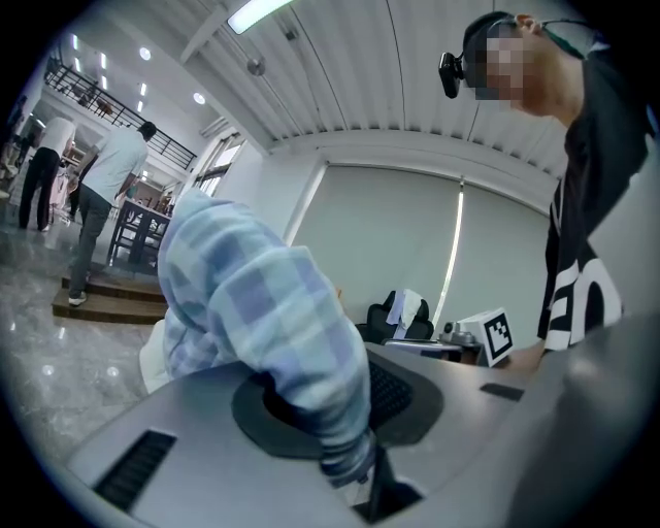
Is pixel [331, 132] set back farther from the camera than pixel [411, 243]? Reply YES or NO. YES
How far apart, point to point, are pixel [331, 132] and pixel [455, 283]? Approximately 2.35 m
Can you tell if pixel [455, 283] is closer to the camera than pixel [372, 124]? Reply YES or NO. YES
